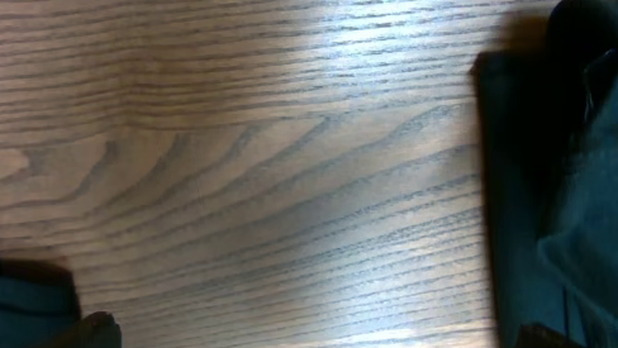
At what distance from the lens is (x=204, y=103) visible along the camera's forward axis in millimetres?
177

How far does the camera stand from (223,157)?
0.18 meters

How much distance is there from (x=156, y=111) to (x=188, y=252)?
68 mm

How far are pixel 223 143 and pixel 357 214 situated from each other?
0.07m

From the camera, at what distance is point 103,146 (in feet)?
0.60

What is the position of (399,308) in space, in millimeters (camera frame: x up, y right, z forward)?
(-71, 48, 213)

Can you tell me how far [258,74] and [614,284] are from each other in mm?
211

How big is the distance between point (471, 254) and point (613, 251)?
7.4cm

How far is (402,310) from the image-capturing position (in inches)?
8.42

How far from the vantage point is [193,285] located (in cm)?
20.5

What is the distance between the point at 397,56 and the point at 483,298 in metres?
0.13

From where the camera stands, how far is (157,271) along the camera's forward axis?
20.2 centimetres

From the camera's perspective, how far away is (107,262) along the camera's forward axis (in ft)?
0.65

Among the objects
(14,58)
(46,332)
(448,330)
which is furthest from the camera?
(448,330)

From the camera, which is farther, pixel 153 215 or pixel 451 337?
pixel 451 337

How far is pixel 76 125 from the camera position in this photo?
0.18 m

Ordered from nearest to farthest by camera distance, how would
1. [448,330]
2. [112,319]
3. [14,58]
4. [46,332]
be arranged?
[112,319]
[14,58]
[46,332]
[448,330]

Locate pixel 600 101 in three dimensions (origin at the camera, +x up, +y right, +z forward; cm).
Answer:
(2.9, 11.9, 16.4)

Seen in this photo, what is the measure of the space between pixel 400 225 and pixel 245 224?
75 millimetres

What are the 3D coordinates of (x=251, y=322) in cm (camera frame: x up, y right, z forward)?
(-7.8, -3.0, 21.3)

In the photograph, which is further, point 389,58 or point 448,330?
point 448,330

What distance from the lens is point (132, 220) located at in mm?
193

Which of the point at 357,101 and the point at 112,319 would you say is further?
the point at 357,101
